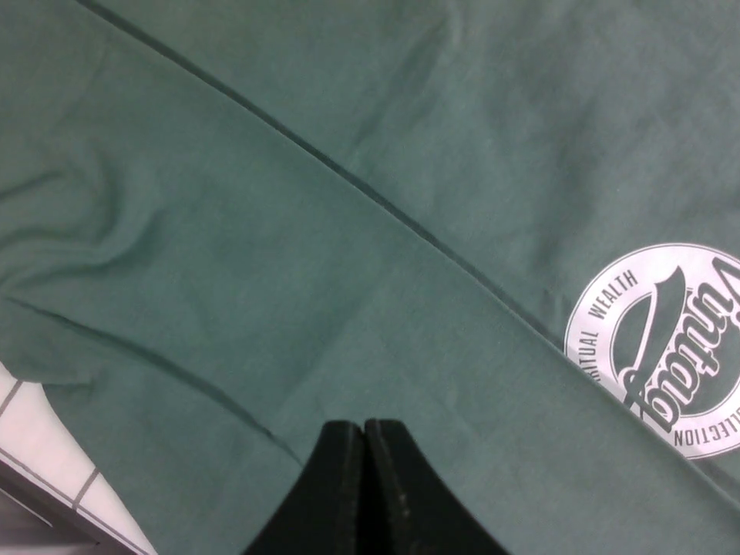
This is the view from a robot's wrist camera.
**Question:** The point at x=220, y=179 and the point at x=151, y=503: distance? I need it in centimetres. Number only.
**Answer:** 13.9

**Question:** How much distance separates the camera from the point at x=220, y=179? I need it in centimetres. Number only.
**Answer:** 28.7

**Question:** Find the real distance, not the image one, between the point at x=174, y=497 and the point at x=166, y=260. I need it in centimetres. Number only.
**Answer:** 9.9

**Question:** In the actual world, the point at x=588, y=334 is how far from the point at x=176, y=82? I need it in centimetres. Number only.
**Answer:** 19.5

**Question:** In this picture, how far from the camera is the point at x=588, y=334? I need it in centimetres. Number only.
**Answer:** 27.6

